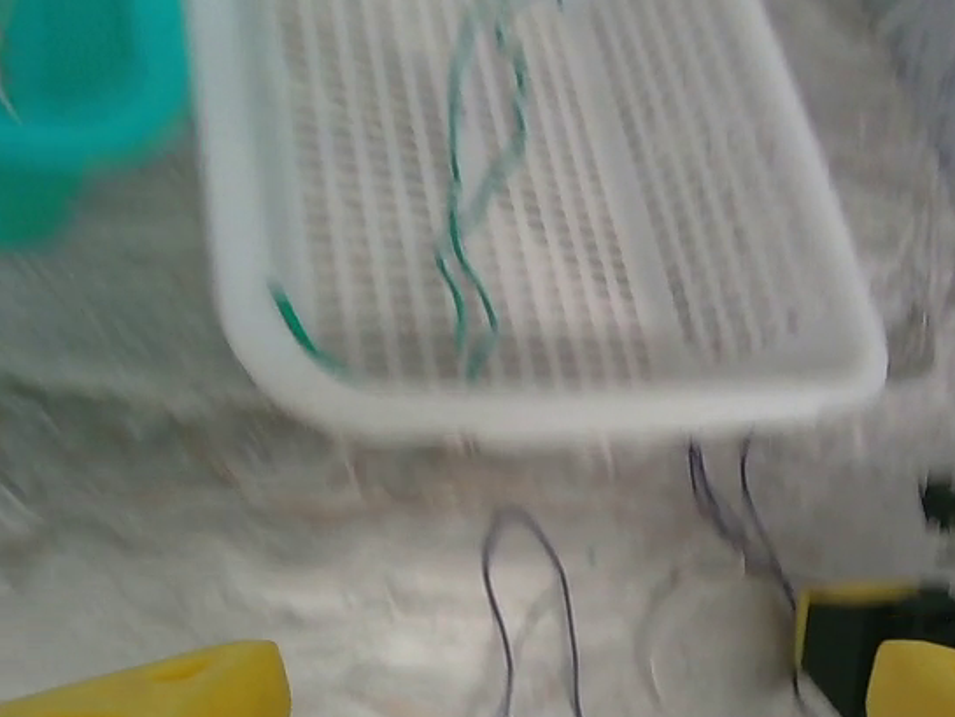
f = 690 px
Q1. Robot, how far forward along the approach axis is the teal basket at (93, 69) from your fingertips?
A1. 165 mm from the fingertips.

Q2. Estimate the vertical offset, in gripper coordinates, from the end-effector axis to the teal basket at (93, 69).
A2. Move the gripper 79 mm up.

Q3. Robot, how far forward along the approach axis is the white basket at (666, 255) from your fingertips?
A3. 310 mm from the fingertips.

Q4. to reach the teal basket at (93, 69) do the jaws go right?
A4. no

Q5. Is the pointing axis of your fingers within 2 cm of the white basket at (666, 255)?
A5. no

